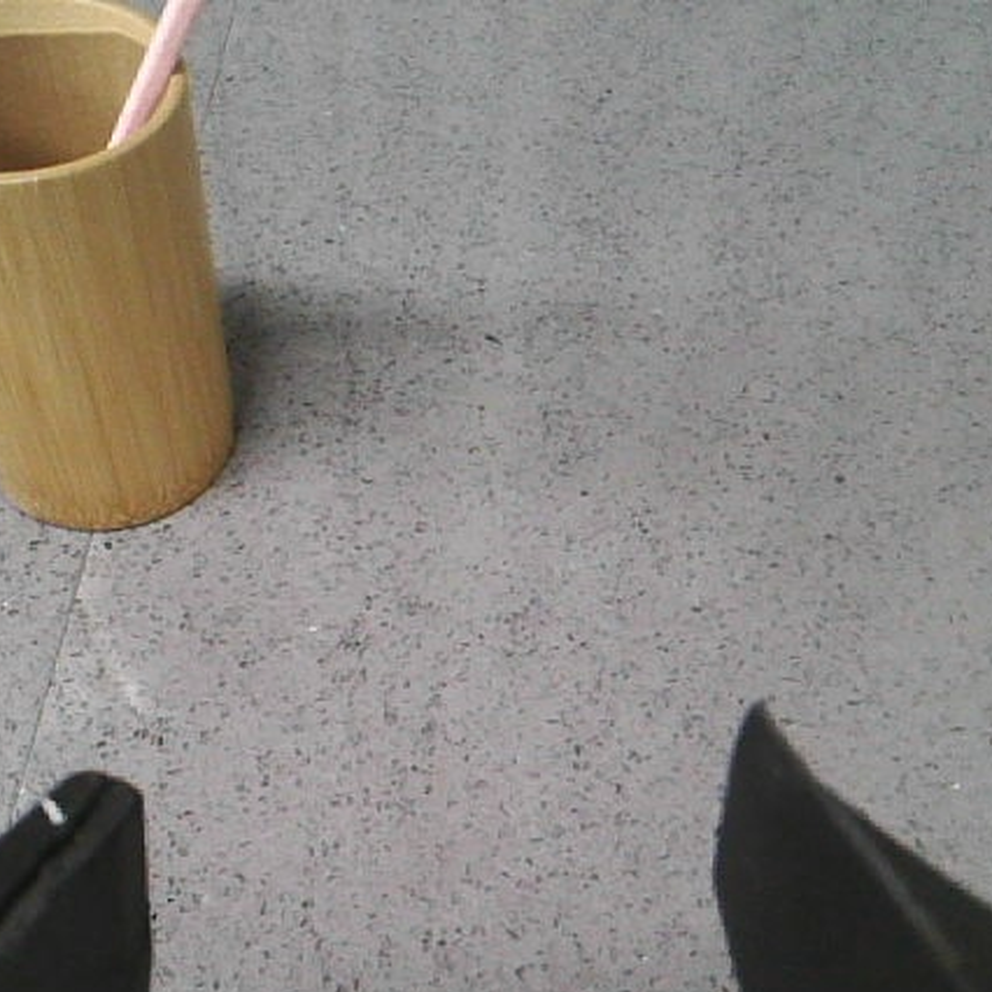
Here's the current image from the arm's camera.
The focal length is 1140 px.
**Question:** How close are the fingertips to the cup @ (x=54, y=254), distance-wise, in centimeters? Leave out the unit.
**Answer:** 19.9

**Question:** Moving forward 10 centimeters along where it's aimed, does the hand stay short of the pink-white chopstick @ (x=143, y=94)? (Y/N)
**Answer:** Y

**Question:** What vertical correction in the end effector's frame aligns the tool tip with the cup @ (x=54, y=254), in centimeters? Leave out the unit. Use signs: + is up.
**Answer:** 3.7

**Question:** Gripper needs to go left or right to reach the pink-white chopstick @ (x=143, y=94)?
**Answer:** left

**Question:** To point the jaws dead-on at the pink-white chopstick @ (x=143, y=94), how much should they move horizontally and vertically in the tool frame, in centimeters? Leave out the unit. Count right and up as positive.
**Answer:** -6.7, 7.2

